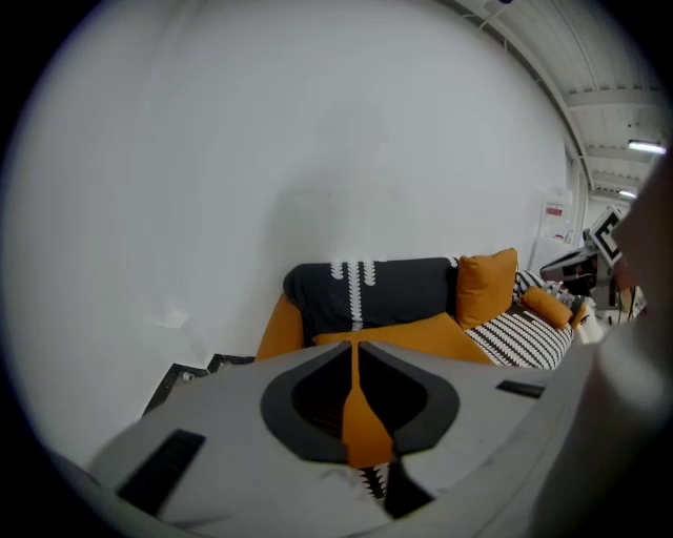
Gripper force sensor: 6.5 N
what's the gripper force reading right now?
6.5 N
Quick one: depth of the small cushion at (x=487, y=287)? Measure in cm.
53.5
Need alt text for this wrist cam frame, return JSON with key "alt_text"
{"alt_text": "Fisheye view past a gripper toward a seating area with cushions and patterned fabric against a plain wall"}
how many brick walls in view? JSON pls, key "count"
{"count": 0}
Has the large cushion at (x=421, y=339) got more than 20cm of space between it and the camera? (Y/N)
Y
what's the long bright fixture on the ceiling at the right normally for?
It's used to light up the room.
